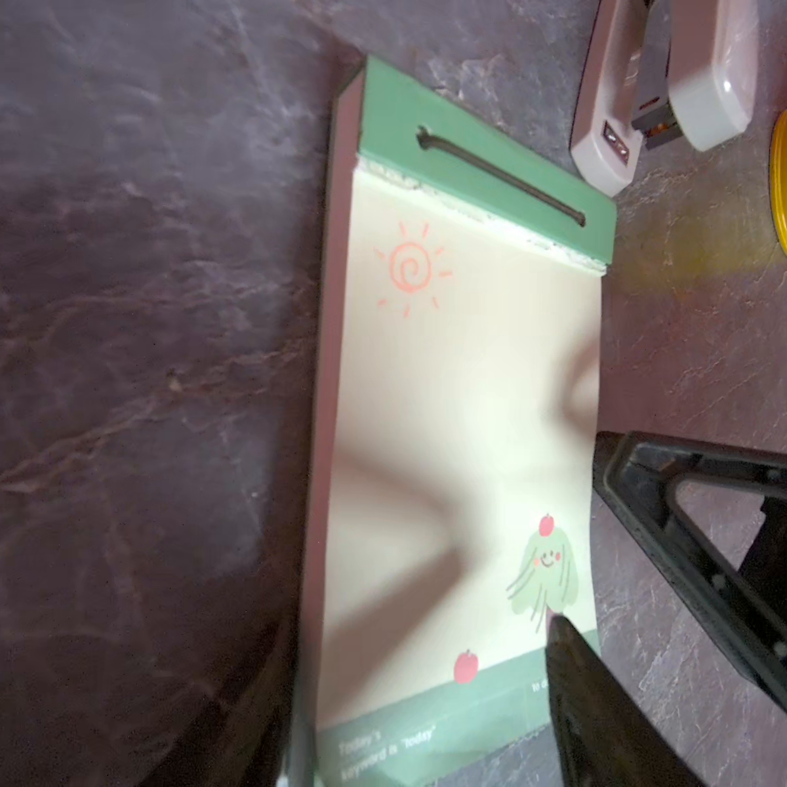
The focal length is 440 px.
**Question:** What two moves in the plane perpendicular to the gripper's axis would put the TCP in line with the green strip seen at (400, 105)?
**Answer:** Left: 0.2 inches, then up: 3.8 inches

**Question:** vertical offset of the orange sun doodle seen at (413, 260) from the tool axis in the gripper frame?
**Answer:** Up: 2.7 inches

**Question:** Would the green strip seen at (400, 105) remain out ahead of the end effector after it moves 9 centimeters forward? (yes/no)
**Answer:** No

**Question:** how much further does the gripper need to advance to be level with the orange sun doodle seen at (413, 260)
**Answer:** About 1.5 inches

